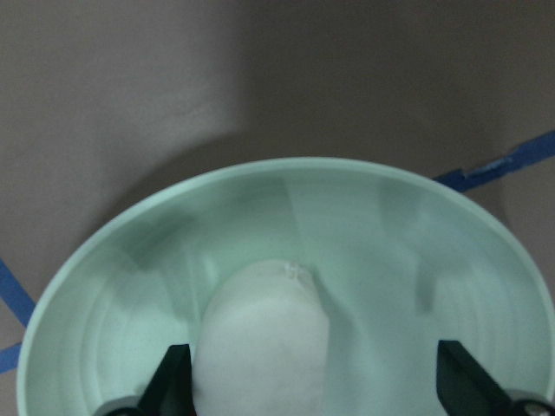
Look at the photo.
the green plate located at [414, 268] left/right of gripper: right
